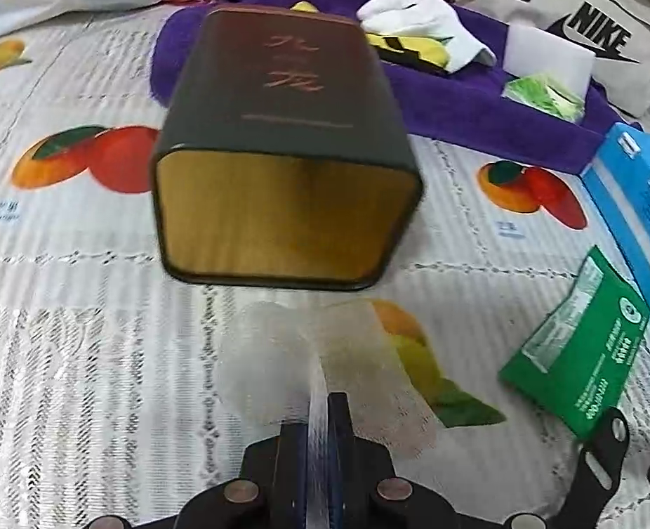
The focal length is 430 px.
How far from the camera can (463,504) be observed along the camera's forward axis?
0.119 m

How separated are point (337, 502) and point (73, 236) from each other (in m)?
0.142

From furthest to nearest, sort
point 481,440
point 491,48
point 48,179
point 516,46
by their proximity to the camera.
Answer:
point 491,48 → point 516,46 → point 48,179 → point 481,440

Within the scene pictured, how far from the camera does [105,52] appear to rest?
0.248 metres

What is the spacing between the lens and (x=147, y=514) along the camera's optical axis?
0.325ft

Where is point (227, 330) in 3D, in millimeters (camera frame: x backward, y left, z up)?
(-143, 33, -22)

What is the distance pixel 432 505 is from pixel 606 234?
24.1 centimetres

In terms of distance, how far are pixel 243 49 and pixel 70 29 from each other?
9.47 inches

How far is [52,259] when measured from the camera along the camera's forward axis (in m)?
0.145

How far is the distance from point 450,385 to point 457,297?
0.135 feet

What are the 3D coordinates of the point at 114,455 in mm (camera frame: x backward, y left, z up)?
(-107, 63, -56)

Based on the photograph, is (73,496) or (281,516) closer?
(281,516)

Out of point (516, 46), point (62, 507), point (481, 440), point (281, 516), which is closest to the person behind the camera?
point (281, 516)

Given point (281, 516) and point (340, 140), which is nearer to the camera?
point (281, 516)

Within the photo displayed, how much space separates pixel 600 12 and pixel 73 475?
0.579m

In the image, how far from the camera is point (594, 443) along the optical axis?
13.4cm

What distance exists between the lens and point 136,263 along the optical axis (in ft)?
0.498

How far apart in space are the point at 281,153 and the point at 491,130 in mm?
179

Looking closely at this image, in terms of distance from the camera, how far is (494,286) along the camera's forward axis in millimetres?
182

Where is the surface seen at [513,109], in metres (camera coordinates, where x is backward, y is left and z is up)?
(-0.230, -0.113, 0.094)

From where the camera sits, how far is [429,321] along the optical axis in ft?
0.537

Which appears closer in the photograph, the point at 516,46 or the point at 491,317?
the point at 491,317

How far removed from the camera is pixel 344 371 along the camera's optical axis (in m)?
0.140
